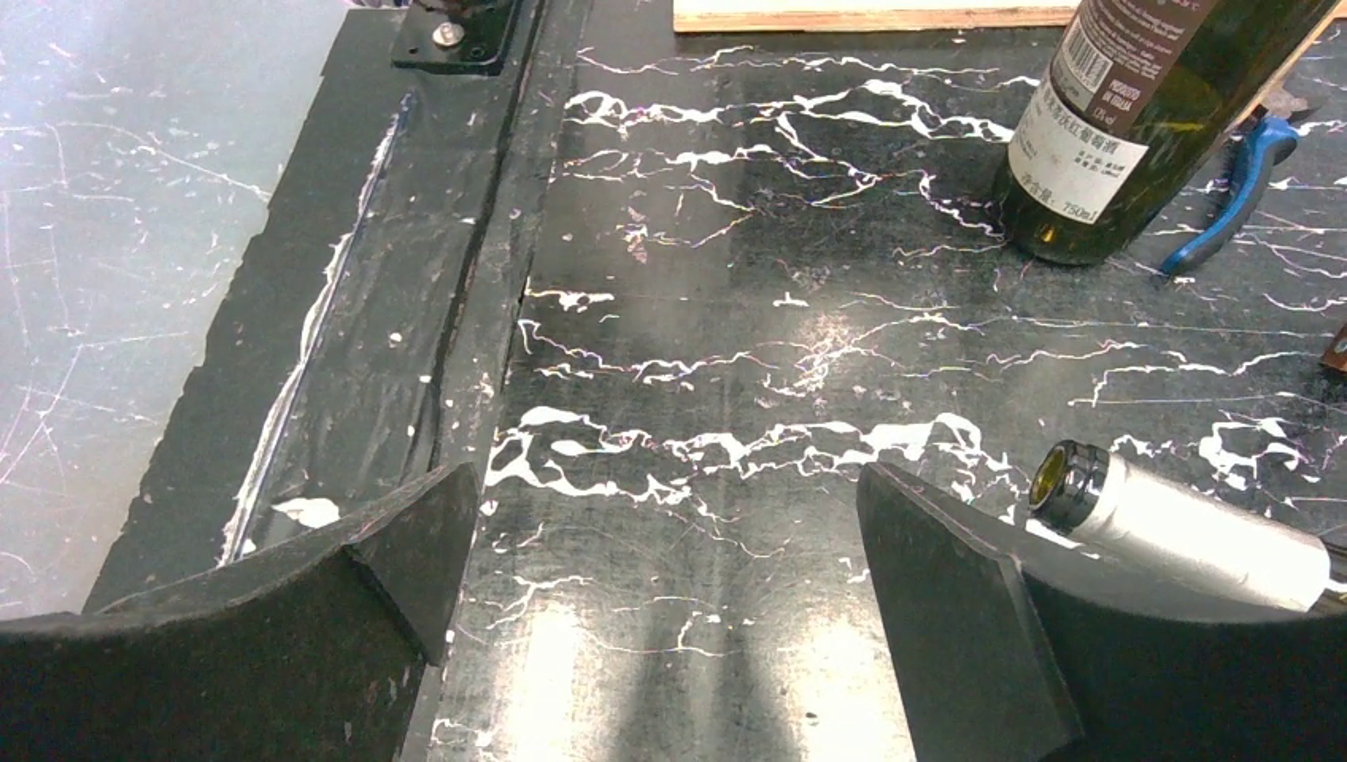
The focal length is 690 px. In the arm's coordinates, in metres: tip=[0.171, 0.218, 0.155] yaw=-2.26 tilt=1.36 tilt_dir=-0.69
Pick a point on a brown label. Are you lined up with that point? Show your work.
Brown label: pixel (1130, 35)
Where the gripper would land if lowered vertically: (674, 601)
Error right in the image: about 0.164 m
Error up in the image: about 0.166 m
Image right, in the arm's axes = (cos(yaw), sin(yaw)) = (cos(-2.26), sin(-2.26)) = (-0.636, -0.772)
Image up, in the arm's axes = (-sin(yaw), cos(yaw)) = (0.772, -0.636)
Move = error right * image right + error up * image up = 0.164 * (-0.636, -0.772) + 0.166 * (0.772, -0.636) = (0.024, -0.232) m
Target = tip + move = (0.171, 0.218) + (0.024, -0.232) = (0.195, -0.014) m
Distance to move = sqrt(0.024^2 + (-0.232)^2) = 0.233 m
Lined up (within 0.02 m)? 0.233 >= 0.02, so no
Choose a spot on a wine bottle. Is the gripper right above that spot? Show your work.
Wine bottle: pixel (1161, 70)
Where the gripper would land if lowered vertically: (674, 601)
Error right in the image: about 0.176 m
Error up in the image: about 0.155 m
Image right, in the arm's axes = (cos(yaw), sin(yaw)) = (cos(-2.26), sin(-2.26)) = (-0.636, -0.772)
Image up, in the arm's axes = (-sin(yaw), cos(yaw)) = (0.772, -0.636)
Move = error right * image right + error up * image up = 0.176 * (-0.636, -0.772) + 0.155 * (0.772, -0.636) = (0.008, -0.234) m
Target = tip + move = (0.171, 0.218) + (0.008, -0.234) = (0.179, -0.016) m
Distance to move = sqrt(0.008^2 + (-0.234)^2) = 0.234 m
Lined up (within 0.02 m)? 0.234 >= 0.02, so no
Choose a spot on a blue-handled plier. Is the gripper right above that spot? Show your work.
Blue-handled plier: pixel (1274, 138)
Where the gripper would land if lowered vertically: (674, 601)
Error right in the image: about 0.305 m
Error up in the image: about 0.212 m
Image right, in the arm's axes = (cos(yaw), sin(yaw)) = (cos(-2.26), sin(-2.26)) = (-0.636, -0.772)
Image up, in the arm's axes = (-sin(yaw), cos(yaw)) = (0.772, -0.636)
Move = error right * image right + error up * image up = 0.305 * (-0.636, -0.772) + 0.212 * (0.772, -0.636) = (-0.030, -0.370) m
Target = tip + move = (0.171, 0.218) + (-0.030, -0.370) = (0.141, -0.152) m
Distance to move = sqrt((-0.030)^2 + (-0.370)^2) = 0.371 m
Lined up (within 0.02 m)? 0.371 >= 0.02, so no
